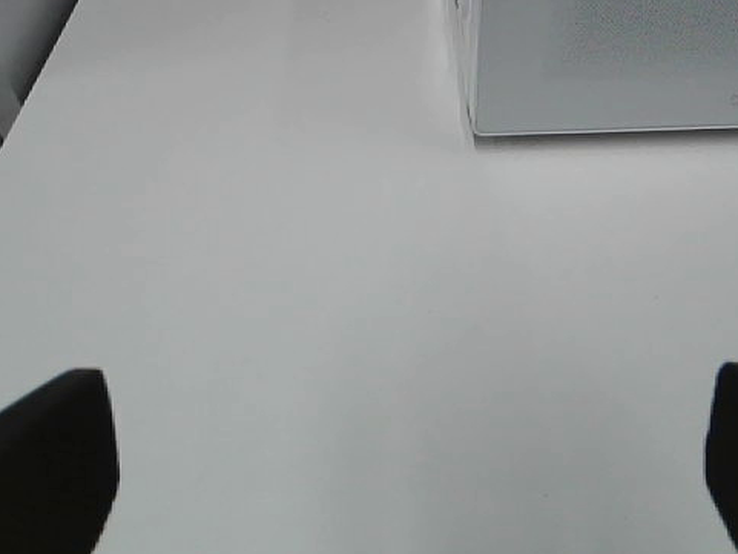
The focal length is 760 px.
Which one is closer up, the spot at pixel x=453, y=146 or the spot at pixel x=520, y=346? the spot at pixel x=520, y=346
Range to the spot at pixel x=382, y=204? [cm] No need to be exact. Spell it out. forty-four centimetres
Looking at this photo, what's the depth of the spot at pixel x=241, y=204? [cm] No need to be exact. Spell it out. forty-five centimetres
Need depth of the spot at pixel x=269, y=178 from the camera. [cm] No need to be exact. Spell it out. forty-six centimetres
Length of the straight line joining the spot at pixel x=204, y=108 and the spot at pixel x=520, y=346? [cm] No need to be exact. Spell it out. twenty-seven centimetres
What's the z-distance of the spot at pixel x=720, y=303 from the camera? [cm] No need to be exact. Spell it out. thirty-seven centimetres
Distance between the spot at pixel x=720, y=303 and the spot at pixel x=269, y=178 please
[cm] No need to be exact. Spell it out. twenty-six centimetres
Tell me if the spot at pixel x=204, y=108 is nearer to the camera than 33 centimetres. no
